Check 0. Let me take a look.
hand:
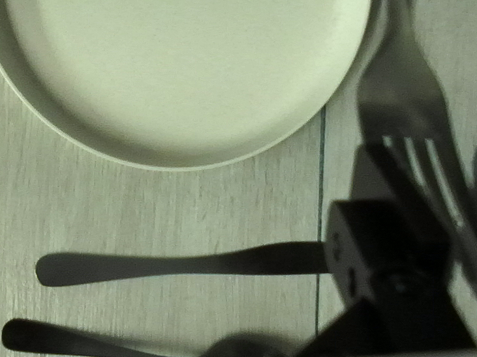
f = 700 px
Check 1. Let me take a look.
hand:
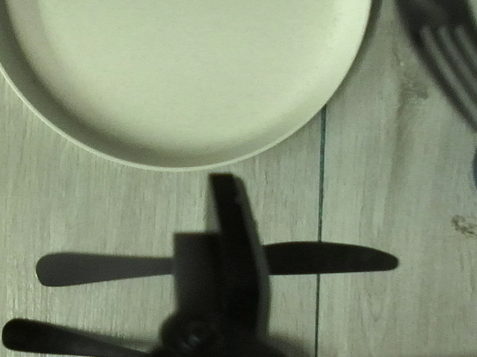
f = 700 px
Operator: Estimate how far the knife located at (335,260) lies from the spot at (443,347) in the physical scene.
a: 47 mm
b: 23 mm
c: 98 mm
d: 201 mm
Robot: c
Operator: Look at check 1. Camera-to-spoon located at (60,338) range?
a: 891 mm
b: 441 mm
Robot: b
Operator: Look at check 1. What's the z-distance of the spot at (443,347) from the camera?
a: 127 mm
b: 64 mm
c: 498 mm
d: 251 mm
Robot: c
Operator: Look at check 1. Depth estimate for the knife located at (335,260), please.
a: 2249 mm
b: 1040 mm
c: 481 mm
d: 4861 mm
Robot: c
